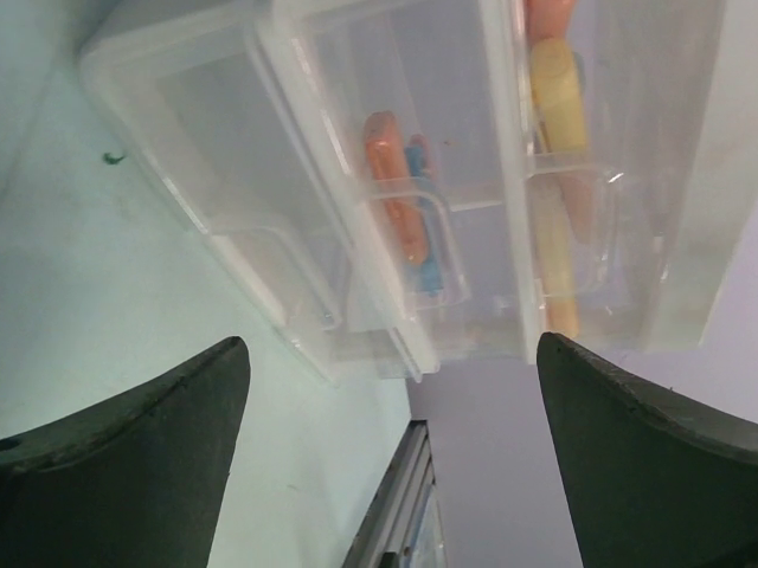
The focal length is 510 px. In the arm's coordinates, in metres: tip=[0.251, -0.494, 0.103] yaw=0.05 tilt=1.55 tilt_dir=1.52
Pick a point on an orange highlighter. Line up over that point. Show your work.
Orange highlighter: at (381, 135)
Spot straight below the gripper: (121, 378)
Gap right in the image ≈ -0.015 m (measured parallel to the ground, though from here the point appears right of the landing spot)
Gap up in the image ≈ 0.076 m
Image right, in the arm's axes = (cos(yaw), sin(yaw)) = (cos(0.05), sin(0.05)) = (0.999, 0.050)
Image up, in the arm's axes = (-sin(yaw), cos(yaw)) = (-0.050, 0.999)
Move = gap right * image right + gap up * image up = -0.015 * (0.999, 0.050) + 0.076 * (-0.050, 0.999) = (-0.019, 0.075) m
Target = tip + move = (0.251, -0.494) + (-0.019, 0.075) = (0.232, -0.419) m
Distance to move = sqrt((-0.019)^2 + 0.075^2) = 0.077 m
Lined up to begin with (within 0.02 m)? 0.077 >= 0.02, so no
